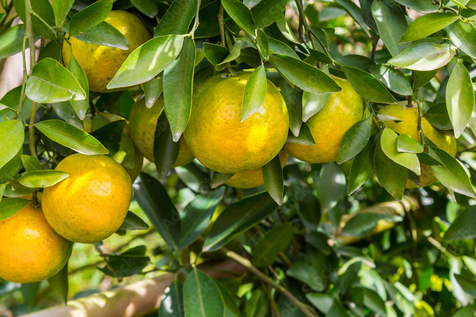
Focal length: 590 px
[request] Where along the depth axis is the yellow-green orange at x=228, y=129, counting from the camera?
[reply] I'd say 41.1 cm.
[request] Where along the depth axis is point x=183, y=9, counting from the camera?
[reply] I'd say 43.1 cm.
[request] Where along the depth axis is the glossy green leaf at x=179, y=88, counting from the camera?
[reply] I'd say 40.0 cm.
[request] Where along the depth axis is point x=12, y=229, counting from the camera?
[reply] I'd say 44.9 cm.
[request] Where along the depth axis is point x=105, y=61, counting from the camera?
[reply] I'd say 46.7 cm.
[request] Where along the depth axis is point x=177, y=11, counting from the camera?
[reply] I'd say 43.0 cm.
